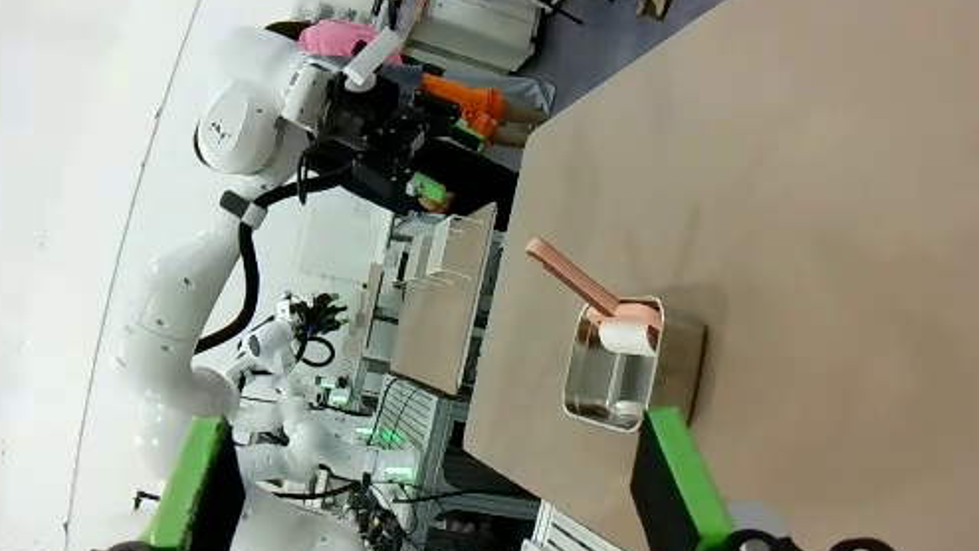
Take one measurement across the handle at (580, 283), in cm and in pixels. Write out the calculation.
Actual span ≈ 10.6 cm
Endpoints: (530, 242), (614, 311)
Span in pixels = √((614 - 530)² + (311 - 242)²) = 109 px
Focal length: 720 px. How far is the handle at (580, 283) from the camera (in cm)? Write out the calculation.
Depth = focal length · actual span / span in pixels = 720 · 10.6 / 109 = 70.0 cm
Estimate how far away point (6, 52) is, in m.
4.67
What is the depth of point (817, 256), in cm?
51.2
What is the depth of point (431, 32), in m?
4.17
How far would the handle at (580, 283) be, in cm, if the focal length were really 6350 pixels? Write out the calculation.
Depth = focal length · actual span / span in pixels = 6350 · 10.6 / 109 = 617.5 cm
